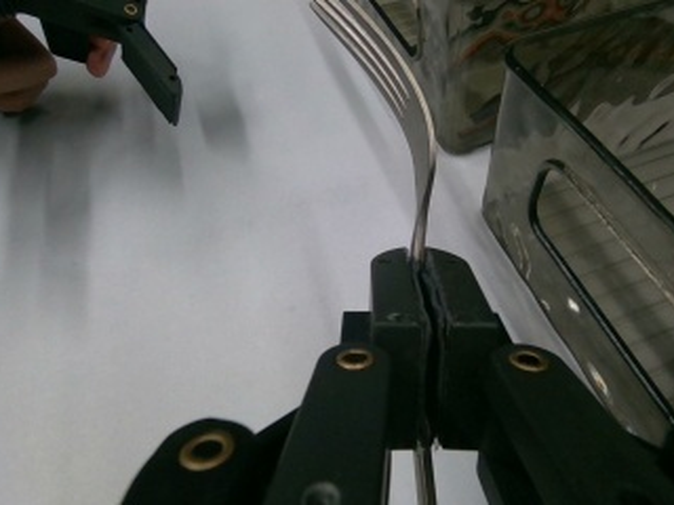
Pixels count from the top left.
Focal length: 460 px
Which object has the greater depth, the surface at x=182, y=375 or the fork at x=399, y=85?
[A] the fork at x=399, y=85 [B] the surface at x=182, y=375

B

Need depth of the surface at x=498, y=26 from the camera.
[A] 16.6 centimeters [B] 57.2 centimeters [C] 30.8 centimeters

A

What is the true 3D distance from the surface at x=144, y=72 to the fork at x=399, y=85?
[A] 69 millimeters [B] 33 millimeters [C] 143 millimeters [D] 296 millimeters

C

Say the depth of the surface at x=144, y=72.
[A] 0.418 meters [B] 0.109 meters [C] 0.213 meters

C

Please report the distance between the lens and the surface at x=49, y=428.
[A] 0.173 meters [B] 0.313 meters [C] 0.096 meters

A

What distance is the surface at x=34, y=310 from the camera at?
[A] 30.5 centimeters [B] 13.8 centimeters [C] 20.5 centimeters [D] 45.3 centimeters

C

